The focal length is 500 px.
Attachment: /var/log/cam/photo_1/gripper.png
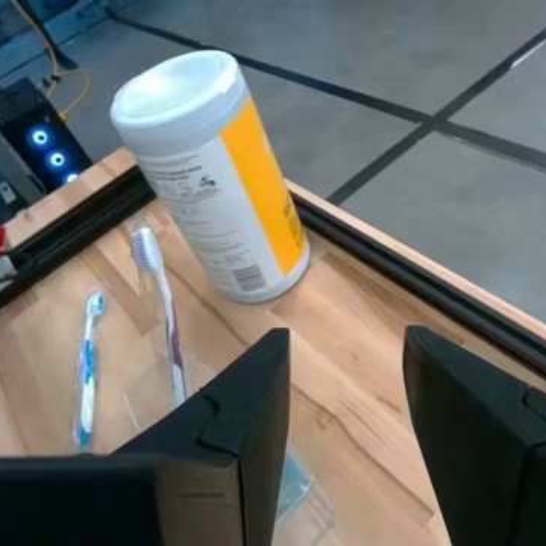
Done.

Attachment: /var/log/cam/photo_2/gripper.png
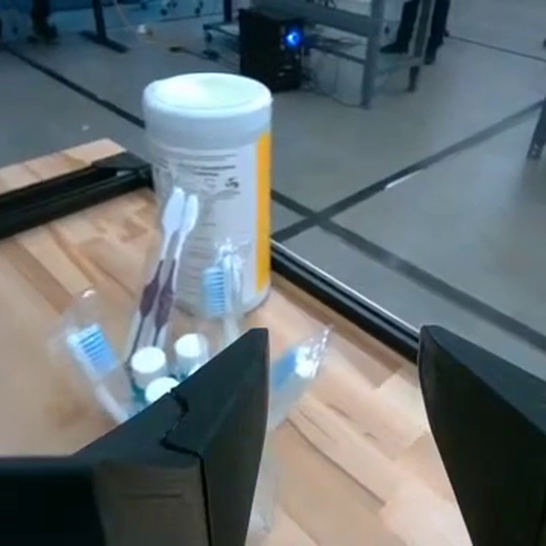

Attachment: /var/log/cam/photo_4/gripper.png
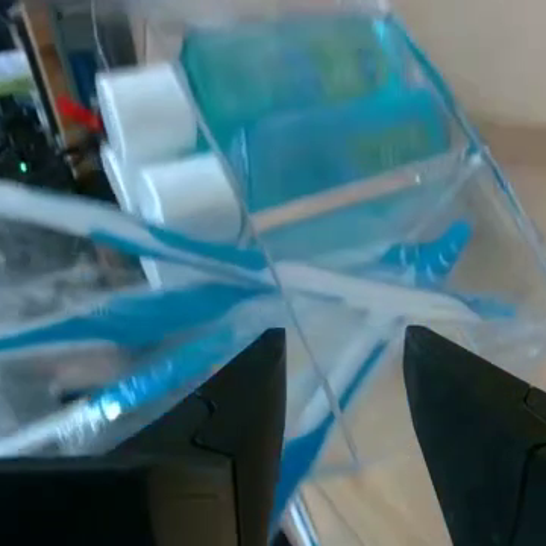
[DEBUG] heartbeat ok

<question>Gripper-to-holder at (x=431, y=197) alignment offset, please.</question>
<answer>Right: 29 mm, then up: 22 mm.</answer>
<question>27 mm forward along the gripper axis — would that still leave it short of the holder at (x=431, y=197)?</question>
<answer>Yes.</answer>
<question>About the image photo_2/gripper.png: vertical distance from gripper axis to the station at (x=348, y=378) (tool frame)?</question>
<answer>Down: 195 mm.</answer>
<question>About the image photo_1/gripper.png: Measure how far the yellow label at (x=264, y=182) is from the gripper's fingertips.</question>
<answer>~319 mm.</answer>
